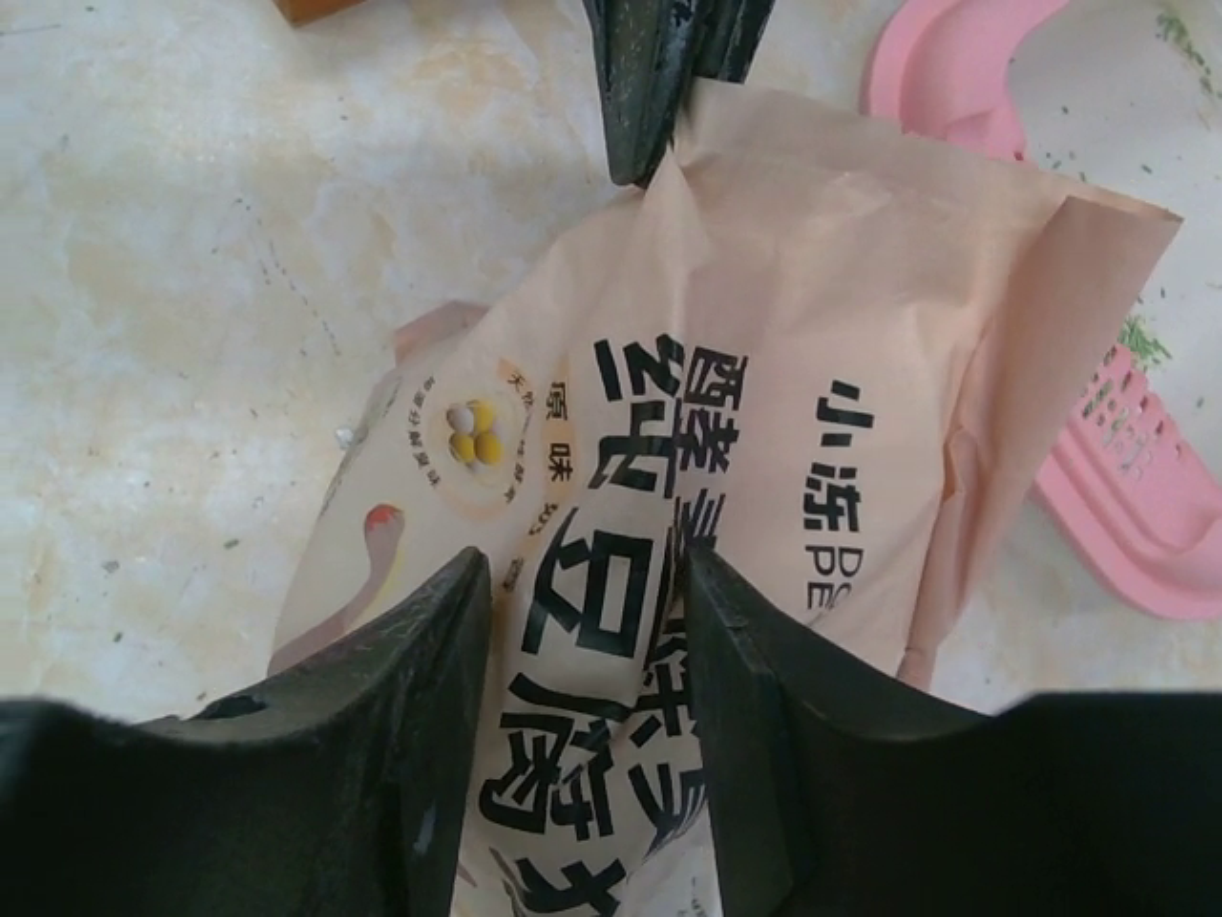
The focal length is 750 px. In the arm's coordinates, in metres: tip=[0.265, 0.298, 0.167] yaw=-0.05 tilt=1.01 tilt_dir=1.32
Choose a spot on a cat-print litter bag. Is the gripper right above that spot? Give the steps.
Cat-print litter bag: at (808, 358)
Spot straight below the gripper: (592, 566)
Error right in the image ≈ 0.041 m
Error up in the image ≈ 0.042 m
Image right, in the arm's axes = (cos(yaw), sin(yaw)) = (cos(-0.05), sin(-0.05)) = (0.999, -0.050)
Image up, in the arm's axes = (-sin(yaw), cos(yaw)) = (0.050, 0.999)
Move = error right · image right + error up · image up = 0.041 · (0.999, -0.050) + 0.042 · (0.050, 0.999) = (0.043, 0.040) m
Target = tip + move = (0.265, 0.298) + (0.043, 0.040) = (0.308, 0.338) m
Length of the move = √(0.043² + 0.040²) = 0.059 m
Lined up (within 0.02 m)? 0.059 ≥ 0.02, so no
